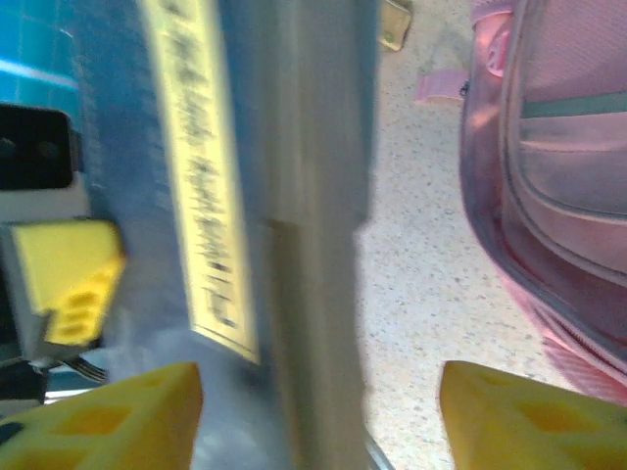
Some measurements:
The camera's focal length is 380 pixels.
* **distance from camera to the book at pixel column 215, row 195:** 9.8 cm
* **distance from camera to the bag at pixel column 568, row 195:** 19.3 cm
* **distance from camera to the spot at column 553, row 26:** 21.2 cm
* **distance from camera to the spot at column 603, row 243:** 19.3 cm
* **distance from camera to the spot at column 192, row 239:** 10.9 cm
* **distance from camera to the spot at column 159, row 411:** 7.1 cm
